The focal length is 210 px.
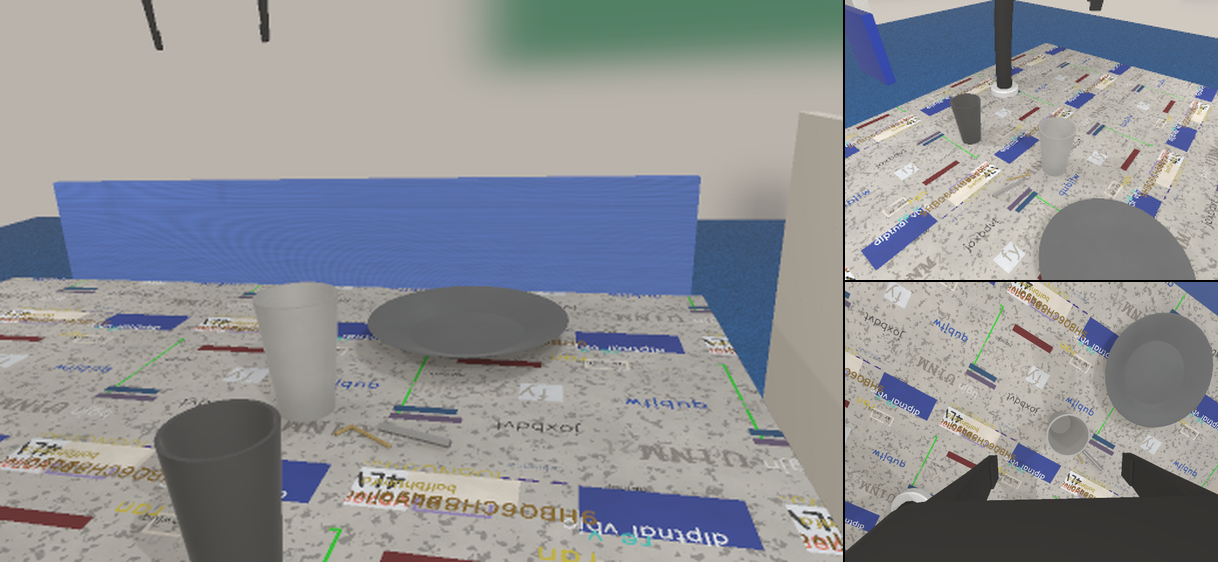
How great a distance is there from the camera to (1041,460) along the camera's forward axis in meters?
0.48

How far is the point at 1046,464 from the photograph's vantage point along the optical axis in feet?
1.58

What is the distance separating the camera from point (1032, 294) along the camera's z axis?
414mm

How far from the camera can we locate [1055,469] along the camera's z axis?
48.3cm

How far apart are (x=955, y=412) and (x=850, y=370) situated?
21.7cm

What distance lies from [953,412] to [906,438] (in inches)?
4.67

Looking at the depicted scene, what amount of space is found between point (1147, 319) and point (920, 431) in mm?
528

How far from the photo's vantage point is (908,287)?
0.42 meters

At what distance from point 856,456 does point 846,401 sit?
121mm

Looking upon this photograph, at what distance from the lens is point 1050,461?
0.48m

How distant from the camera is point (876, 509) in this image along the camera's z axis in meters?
0.51

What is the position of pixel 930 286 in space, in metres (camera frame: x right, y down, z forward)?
(-0.191, -0.261, 0.415)

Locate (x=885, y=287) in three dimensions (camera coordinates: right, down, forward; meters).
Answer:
(-0.275, -0.256, 0.418)

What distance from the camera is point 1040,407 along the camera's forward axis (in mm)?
456

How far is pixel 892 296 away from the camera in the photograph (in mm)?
421

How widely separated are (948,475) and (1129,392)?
0.45m

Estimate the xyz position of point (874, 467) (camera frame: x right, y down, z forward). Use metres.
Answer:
(-0.345, 0.102, 0.488)
